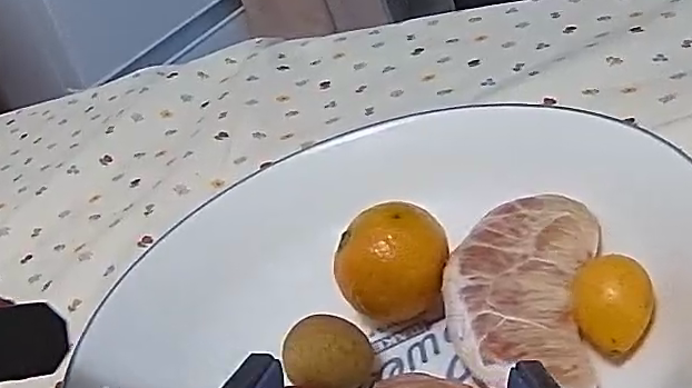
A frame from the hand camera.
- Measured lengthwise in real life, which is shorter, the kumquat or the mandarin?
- The kumquat.
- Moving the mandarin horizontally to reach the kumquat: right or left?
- Right.
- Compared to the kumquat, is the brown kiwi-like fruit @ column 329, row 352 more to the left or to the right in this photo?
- Left.
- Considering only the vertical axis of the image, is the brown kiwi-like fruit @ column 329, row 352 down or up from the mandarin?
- Down.
